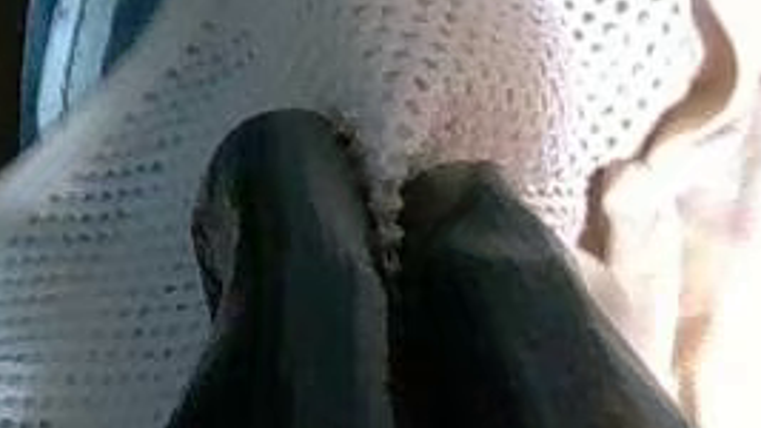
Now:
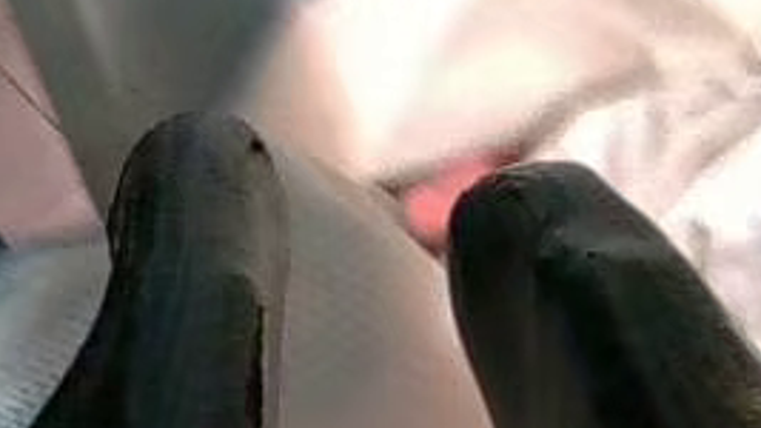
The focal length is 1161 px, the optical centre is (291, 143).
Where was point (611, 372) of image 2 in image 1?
on the gripper
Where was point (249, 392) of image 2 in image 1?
on the gripper
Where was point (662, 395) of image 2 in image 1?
on the gripper
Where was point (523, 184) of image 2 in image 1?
on the gripper
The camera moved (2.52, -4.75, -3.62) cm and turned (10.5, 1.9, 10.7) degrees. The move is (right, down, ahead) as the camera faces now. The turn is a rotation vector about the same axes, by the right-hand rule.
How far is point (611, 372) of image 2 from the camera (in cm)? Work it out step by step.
Same point in image 1: it moves with the camera, so can't triangulate
Depth: about 6.9 cm
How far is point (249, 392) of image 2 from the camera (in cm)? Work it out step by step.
Same point in image 1: it moves with the camera, so can't triangulate
Depth: about 6.6 cm
